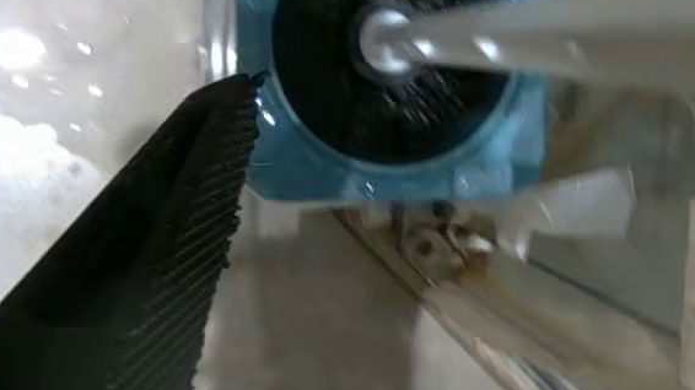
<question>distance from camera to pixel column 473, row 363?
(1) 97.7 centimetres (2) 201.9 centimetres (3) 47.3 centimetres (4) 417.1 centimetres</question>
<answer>3</answer>
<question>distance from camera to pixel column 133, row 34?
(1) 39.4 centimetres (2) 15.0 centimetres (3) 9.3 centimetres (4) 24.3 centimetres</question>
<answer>1</answer>
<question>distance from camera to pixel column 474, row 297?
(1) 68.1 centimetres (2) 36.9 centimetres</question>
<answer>2</answer>
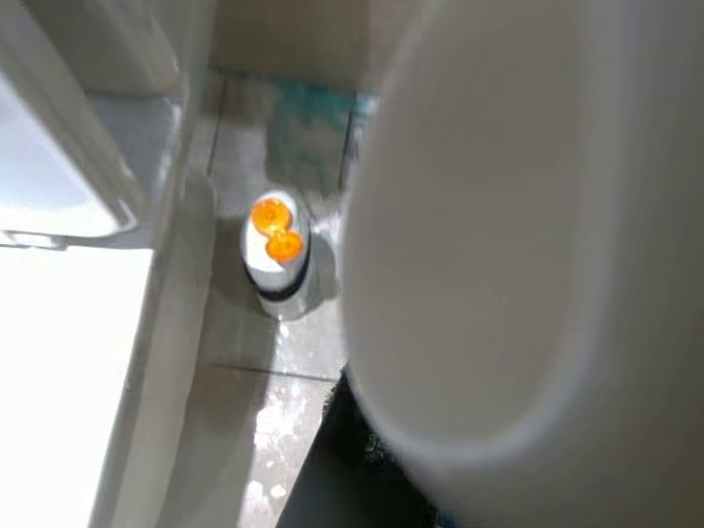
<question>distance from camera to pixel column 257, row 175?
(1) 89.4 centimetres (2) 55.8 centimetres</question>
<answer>1</answer>
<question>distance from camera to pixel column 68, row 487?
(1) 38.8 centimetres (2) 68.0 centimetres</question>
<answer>1</answer>
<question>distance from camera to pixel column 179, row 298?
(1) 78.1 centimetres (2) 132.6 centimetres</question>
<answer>1</answer>
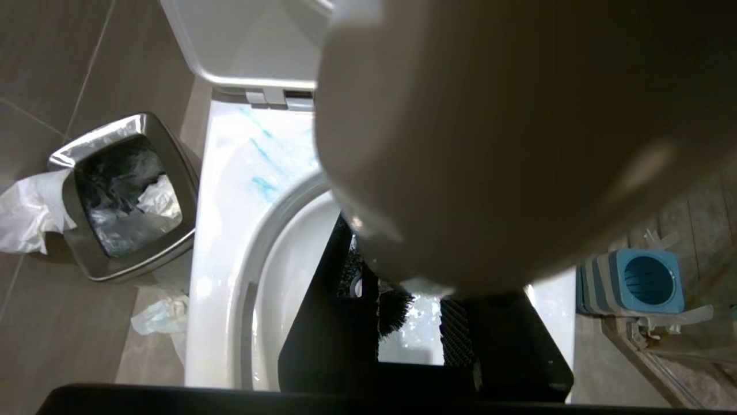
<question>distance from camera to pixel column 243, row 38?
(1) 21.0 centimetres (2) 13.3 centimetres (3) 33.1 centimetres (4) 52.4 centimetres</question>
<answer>3</answer>
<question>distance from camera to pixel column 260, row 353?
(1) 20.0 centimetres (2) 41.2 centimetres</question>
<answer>2</answer>
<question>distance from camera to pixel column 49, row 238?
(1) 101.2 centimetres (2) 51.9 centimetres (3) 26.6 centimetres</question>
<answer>2</answer>
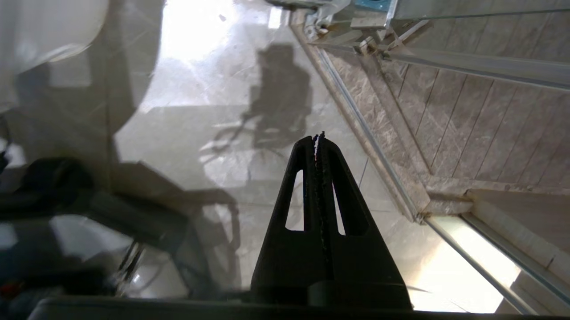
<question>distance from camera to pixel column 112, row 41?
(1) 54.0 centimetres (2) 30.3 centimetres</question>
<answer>1</answer>
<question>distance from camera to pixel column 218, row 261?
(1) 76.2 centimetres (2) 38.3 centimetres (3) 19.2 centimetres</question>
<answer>1</answer>
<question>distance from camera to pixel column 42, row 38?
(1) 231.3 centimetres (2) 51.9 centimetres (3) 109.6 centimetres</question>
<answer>2</answer>
